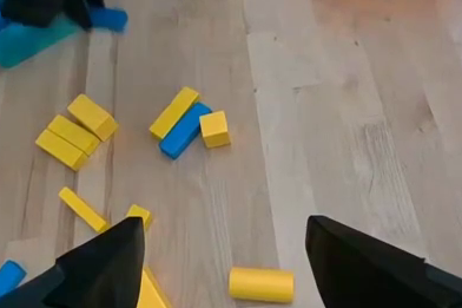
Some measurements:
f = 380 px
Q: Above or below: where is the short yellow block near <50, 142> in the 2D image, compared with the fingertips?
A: Above
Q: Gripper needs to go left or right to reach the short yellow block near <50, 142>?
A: left
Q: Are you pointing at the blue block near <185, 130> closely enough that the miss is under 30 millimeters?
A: No
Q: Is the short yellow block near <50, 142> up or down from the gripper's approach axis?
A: down
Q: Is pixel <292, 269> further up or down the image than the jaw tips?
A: Down
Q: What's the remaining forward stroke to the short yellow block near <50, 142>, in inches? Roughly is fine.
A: 15
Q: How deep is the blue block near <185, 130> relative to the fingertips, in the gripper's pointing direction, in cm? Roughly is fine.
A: 35
